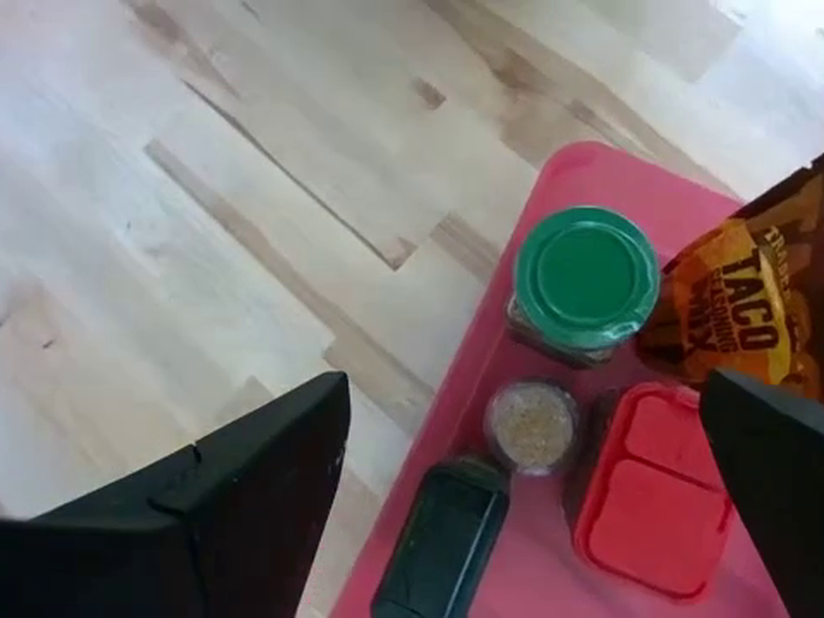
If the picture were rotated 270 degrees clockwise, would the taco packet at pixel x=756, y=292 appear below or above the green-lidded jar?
above

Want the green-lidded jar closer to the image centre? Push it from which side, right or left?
right

